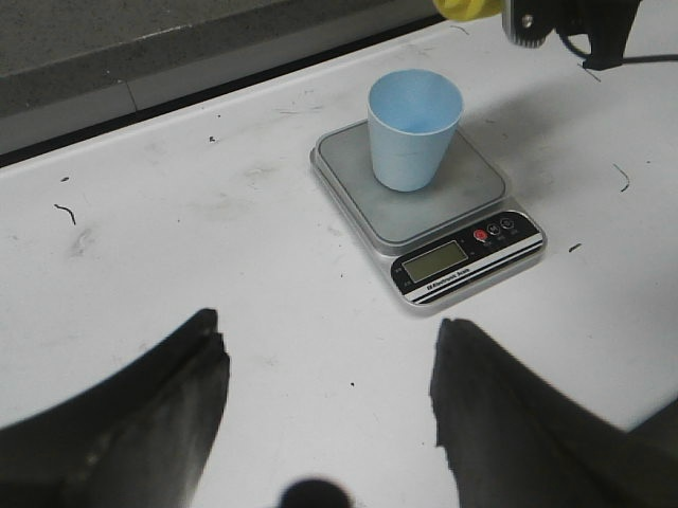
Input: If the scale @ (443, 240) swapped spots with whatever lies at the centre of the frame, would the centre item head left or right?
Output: right
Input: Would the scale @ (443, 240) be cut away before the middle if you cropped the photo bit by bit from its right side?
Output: yes
